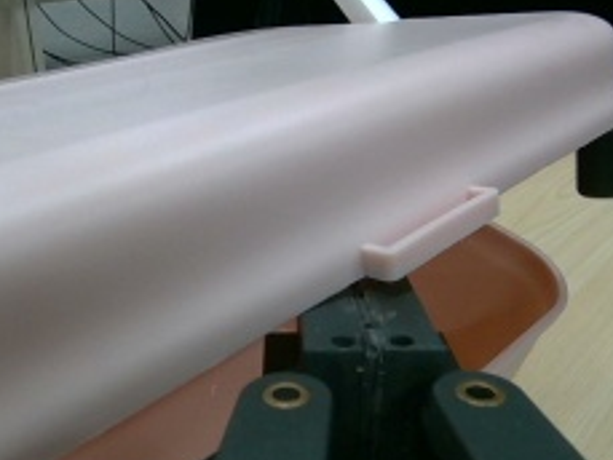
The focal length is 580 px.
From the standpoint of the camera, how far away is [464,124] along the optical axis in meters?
0.11

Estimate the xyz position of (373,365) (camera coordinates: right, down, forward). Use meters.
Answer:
(0.009, 0.019, 0.079)

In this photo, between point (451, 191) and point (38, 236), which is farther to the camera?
point (451, 191)

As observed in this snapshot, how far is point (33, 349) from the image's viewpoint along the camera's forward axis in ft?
0.21

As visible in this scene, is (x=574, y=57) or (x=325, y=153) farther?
(x=574, y=57)

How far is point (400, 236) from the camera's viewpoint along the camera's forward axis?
10.0 cm

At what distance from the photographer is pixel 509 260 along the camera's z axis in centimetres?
20.5

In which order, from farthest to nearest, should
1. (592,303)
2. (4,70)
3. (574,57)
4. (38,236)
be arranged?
1. (4,70)
2. (592,303)
3. (574,57)
4. (38,236)

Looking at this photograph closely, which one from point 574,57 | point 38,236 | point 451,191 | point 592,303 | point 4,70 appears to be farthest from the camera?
point 4,70

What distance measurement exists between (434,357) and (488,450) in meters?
0.02

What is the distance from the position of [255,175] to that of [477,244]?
14.8 centimetres

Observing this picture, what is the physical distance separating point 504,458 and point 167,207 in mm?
48

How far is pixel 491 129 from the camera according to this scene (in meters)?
0.12

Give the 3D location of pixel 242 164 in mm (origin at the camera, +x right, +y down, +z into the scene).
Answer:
(-9, -9, 78)

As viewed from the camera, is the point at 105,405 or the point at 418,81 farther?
the point at 418,81

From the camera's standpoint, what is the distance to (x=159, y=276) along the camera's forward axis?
2.85 inches

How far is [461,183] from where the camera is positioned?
112 millimetres

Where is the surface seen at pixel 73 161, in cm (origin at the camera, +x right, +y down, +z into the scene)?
(-2.8, -0.8, 7.0)

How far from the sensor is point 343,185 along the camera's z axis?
8.9cm

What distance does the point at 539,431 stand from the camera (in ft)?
0.20

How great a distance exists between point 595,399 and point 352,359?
11.76 inches

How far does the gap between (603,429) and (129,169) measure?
318 mm
